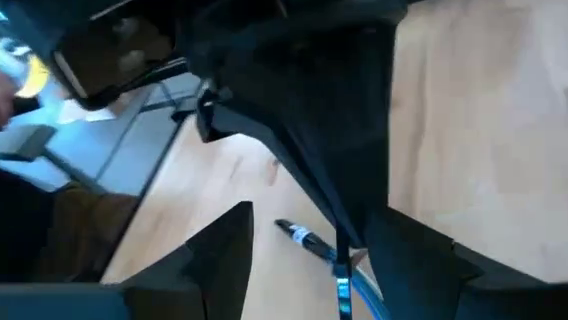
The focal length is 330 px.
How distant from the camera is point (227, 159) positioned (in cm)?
36.0

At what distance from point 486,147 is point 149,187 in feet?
1.168

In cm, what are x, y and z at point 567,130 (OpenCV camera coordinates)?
(18.0, -1.9, 20.8)

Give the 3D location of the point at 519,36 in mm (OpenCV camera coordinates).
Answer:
(193, -101, 270)

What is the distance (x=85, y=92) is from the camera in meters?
0.114

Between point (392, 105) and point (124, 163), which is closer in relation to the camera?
point (392, 105)

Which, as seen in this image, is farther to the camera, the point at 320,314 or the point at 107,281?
the point at 107,281

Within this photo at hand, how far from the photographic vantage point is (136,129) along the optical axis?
2.433 metres

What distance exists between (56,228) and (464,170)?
2.484 feet

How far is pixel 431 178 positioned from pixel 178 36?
0.192m

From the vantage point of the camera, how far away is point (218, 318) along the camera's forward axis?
2.60 inches

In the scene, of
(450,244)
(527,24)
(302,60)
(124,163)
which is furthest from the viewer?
(124,163)

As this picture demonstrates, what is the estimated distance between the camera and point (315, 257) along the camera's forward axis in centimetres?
23.8

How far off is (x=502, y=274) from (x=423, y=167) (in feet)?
0.621

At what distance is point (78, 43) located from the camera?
0.102m

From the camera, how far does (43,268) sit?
2.056 ft

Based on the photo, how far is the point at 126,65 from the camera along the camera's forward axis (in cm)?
11.9

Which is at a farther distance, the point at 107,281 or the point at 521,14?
the point at 107,281

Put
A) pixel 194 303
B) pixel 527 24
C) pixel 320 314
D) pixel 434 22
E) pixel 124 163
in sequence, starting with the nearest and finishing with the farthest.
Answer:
pixel 194 303, pixel 320 314, pixel 527 24, pixel 434 22, pixel 124 163

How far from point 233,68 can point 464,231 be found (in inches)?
6.85

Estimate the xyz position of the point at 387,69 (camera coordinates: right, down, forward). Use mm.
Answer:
(34, -29, 107)

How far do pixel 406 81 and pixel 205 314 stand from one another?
0.955ft

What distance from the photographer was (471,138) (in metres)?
0.236
